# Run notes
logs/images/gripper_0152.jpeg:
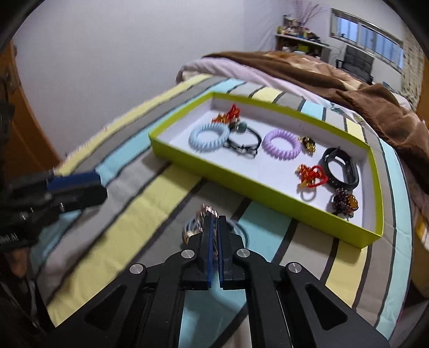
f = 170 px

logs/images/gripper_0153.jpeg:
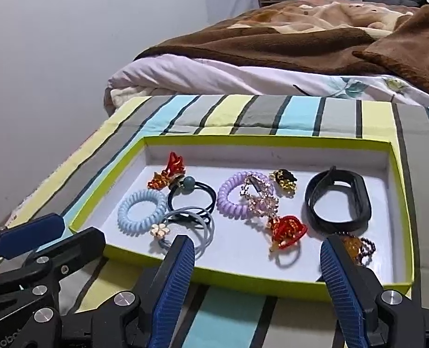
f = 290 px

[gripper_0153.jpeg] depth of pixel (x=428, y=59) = 0.458 meters
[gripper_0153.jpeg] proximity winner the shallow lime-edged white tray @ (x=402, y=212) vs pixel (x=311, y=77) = the shallow lime-edged white tray @ (x=402, y=212)
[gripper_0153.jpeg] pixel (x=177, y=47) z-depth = 0.748 meters
